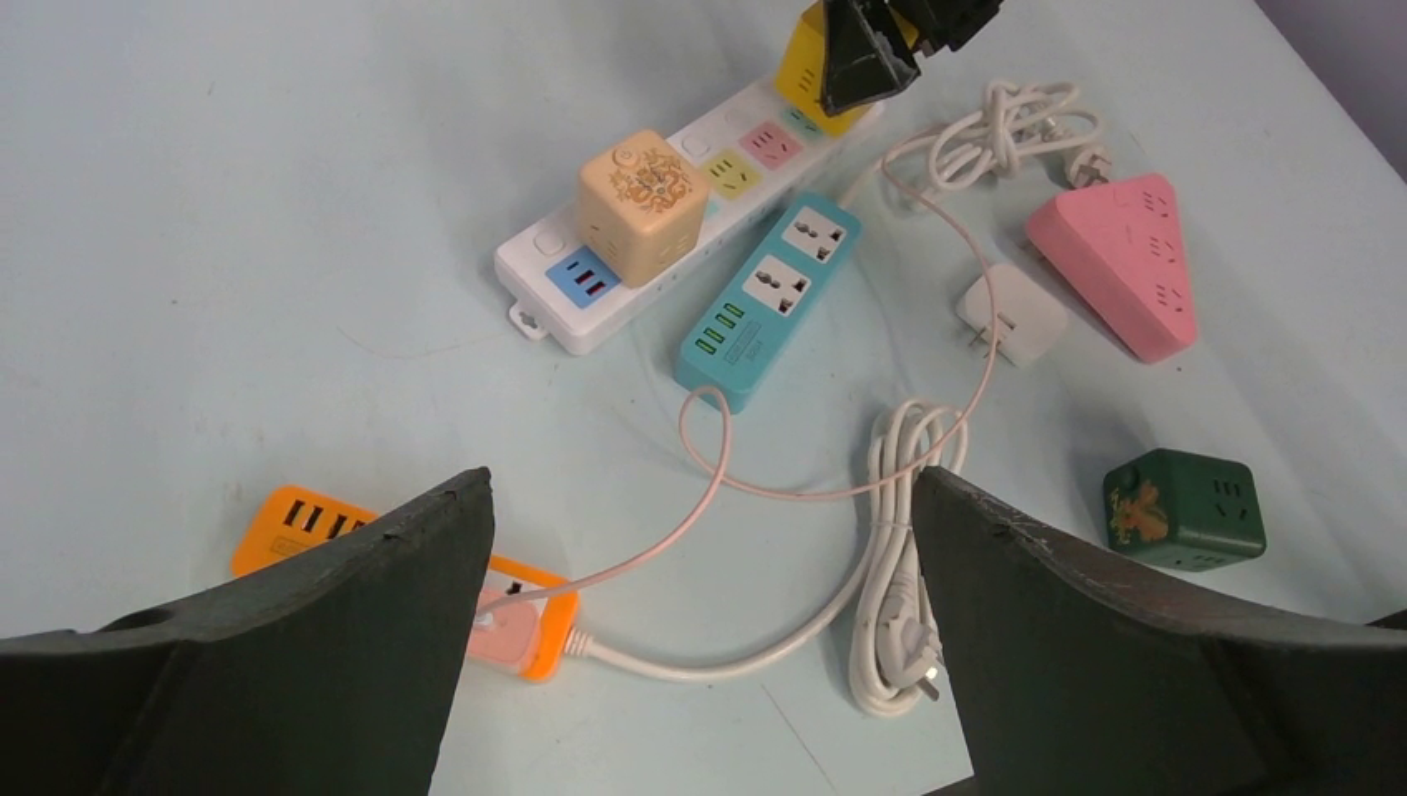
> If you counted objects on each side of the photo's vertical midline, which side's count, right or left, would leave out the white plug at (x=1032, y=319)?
left
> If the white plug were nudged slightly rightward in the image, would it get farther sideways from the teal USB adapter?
yes
